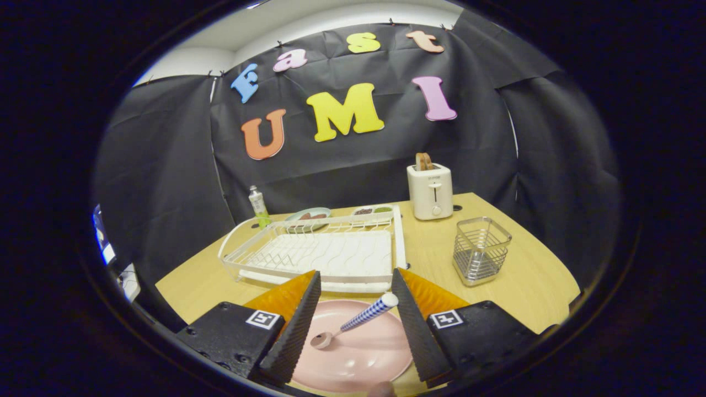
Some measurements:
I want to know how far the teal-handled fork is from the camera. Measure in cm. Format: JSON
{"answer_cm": null}

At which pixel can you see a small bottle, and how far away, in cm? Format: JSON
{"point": [258, 206], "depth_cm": 61.9}

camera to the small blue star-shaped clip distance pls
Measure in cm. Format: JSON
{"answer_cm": null}

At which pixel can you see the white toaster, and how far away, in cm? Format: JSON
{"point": [430, 190], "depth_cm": 47.0}

